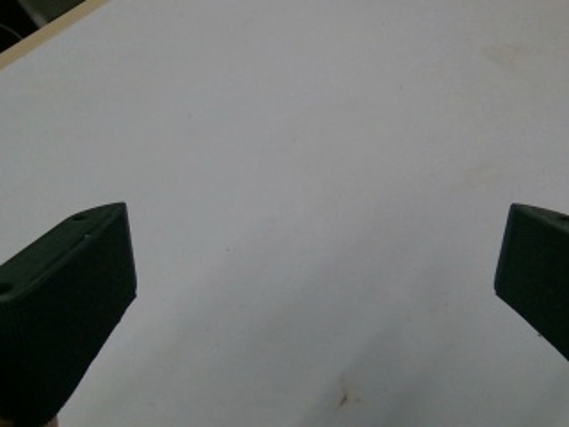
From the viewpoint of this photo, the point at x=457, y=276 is 6 in away.
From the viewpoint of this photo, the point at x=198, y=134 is 9 in away.
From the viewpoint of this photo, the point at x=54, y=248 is 3 in away.
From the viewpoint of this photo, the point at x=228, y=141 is 9 in away.
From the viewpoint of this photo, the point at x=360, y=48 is 10 in away.
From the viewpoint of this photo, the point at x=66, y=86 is 12 in away.
